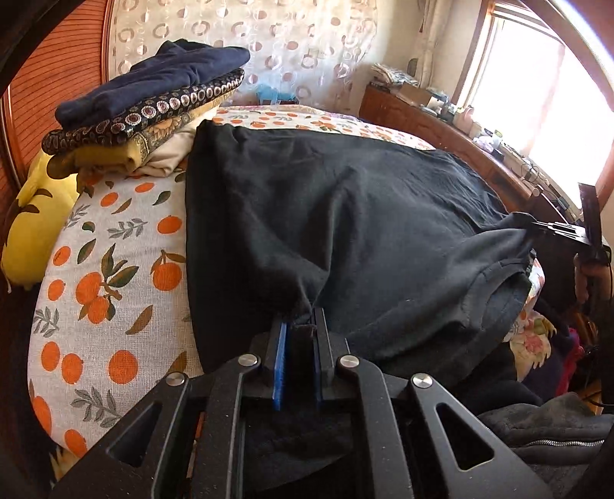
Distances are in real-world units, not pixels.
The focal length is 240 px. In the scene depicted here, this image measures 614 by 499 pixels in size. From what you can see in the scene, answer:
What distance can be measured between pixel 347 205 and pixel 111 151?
0.727 ft

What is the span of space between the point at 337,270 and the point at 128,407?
149 millimetres

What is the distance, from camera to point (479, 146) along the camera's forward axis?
1060mm

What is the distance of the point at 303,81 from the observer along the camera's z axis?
1585mm

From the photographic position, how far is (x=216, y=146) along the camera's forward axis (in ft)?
0.669

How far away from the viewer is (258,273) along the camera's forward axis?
126 mm

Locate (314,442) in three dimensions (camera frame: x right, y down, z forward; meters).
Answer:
(0.007, 0.092, 0.093)

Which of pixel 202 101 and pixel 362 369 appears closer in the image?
pixel 362 369

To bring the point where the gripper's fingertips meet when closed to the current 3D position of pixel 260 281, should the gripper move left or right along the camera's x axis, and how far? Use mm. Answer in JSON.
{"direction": "left", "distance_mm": 21}

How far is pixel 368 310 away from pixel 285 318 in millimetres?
54

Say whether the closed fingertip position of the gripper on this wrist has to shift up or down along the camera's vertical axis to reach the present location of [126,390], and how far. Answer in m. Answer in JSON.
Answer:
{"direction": "down", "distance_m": 0.035}

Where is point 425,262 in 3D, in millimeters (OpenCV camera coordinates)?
(101, 2, 176)

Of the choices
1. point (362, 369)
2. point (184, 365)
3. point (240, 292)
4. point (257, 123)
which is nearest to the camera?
point (362, 369)

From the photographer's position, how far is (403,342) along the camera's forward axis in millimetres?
129

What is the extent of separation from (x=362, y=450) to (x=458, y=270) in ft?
0.612

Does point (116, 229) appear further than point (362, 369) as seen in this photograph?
Yes

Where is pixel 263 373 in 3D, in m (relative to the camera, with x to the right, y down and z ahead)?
(-0.013, 0.038, 0.072)

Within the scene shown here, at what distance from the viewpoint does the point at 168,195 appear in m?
0.183

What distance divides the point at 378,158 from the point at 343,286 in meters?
0.232

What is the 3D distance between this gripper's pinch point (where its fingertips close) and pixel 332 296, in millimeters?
24

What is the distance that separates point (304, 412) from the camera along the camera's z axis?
0.335ft

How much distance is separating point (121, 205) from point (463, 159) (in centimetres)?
161.0

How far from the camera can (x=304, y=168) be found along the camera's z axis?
21.6cm

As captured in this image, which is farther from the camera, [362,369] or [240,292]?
[240,292]

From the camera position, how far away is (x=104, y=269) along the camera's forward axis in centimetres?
12.7

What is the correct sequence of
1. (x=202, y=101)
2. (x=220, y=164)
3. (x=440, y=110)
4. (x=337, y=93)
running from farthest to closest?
(x=337, y=93)
(x=440, y=110)
(x=202, y=101)
(x=220, y=164)

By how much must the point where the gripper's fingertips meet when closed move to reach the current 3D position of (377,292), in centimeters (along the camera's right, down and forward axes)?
(5.0, -1.3, 1.9)
